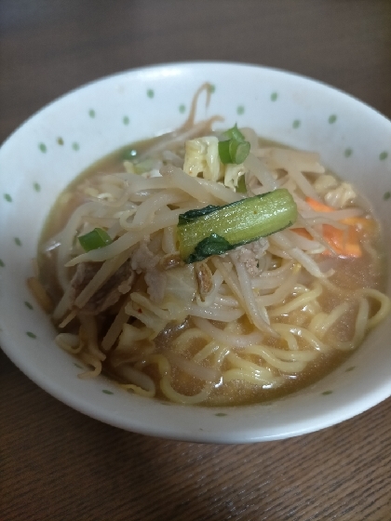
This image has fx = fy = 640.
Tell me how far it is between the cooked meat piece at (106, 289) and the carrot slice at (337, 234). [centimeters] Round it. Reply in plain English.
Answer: About 12 centimeters, straight-line.
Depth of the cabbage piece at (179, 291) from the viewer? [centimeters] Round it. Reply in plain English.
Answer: It's about 28 centimeters away.
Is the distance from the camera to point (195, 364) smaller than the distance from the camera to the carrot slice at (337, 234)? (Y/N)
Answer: Y
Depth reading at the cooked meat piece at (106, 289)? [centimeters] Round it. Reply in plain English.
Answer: That's 29 centimeters.
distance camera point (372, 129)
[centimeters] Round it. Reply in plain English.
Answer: Estimated at 33 centimeters.
